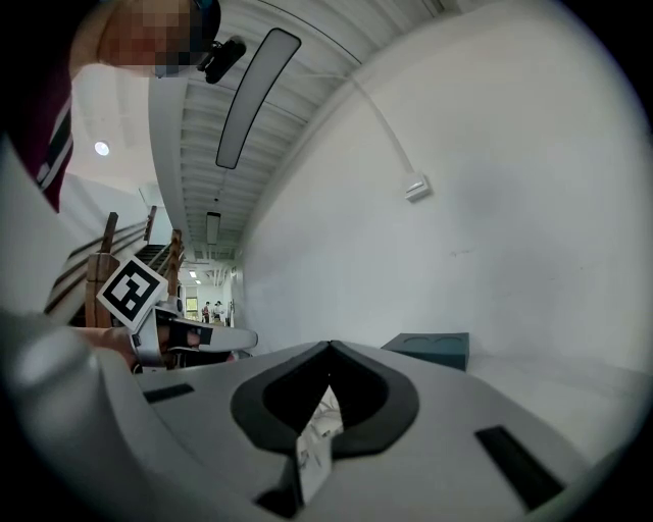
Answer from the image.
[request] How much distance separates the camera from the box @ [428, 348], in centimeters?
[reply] 34
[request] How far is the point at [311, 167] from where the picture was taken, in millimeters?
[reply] 1071
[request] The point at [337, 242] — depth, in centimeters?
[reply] 81
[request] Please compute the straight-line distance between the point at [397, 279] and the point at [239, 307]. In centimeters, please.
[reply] 314
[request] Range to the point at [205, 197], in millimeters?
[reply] 1924
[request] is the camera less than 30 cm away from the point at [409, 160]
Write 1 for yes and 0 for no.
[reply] 0
